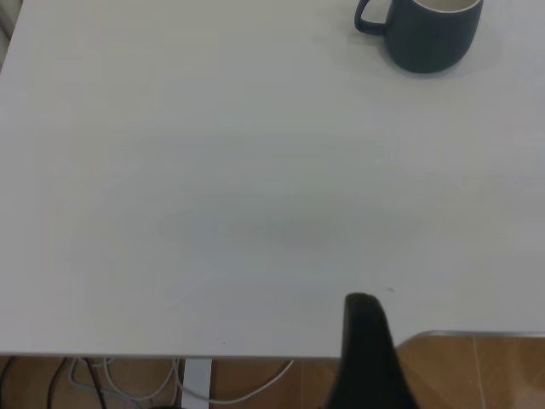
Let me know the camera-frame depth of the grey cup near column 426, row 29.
52.0cm.
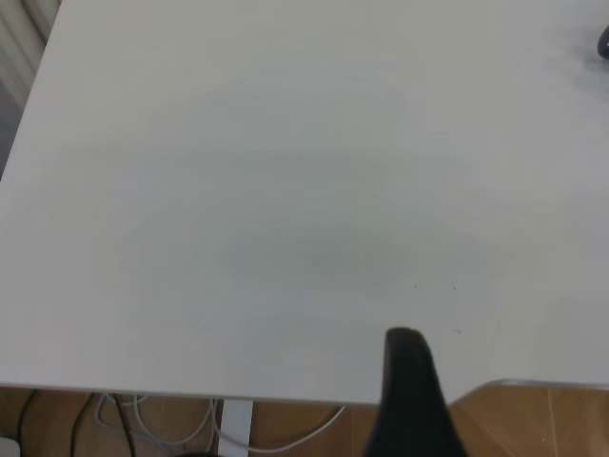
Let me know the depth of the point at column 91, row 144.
57.1cm.
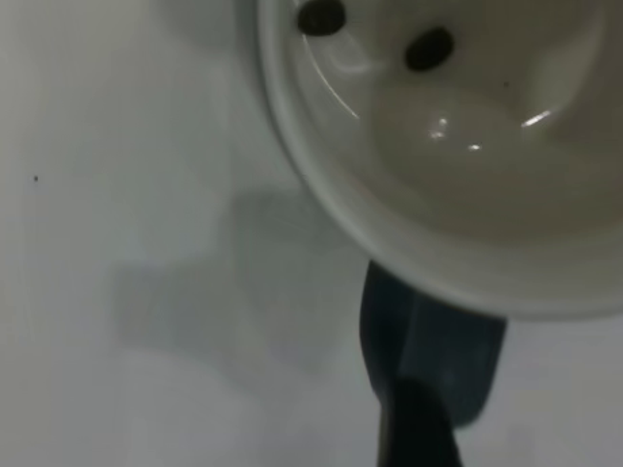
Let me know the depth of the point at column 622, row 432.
25.0cm.
